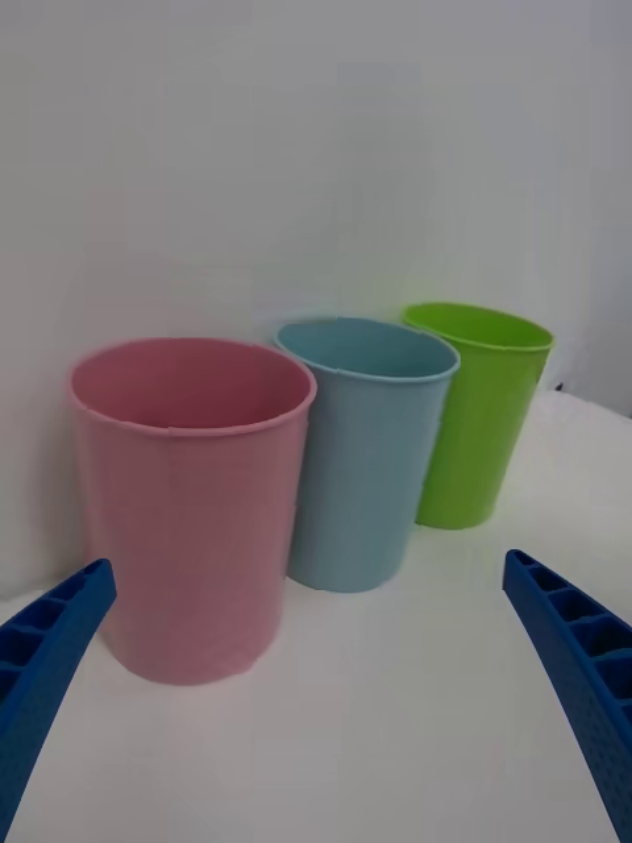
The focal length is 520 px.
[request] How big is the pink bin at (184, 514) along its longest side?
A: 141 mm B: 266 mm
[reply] B
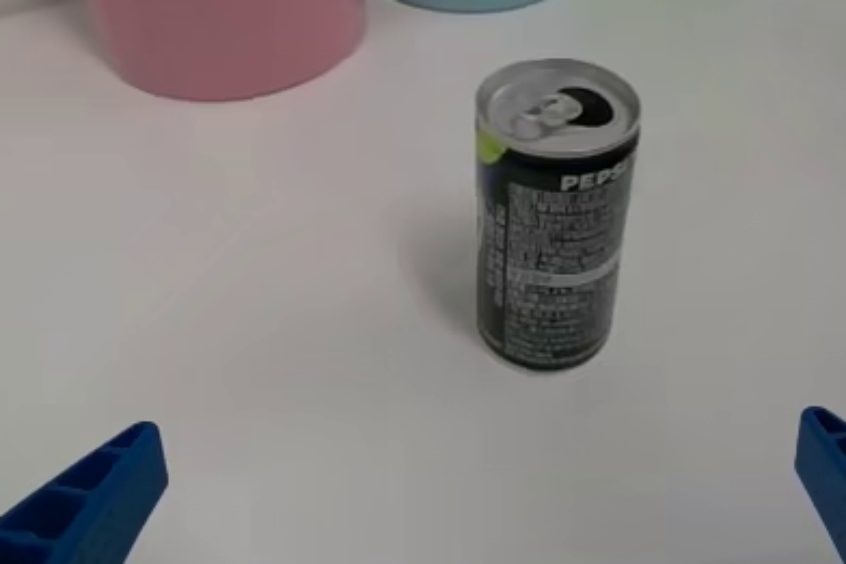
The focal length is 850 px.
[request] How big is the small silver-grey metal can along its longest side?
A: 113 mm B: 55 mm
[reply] A
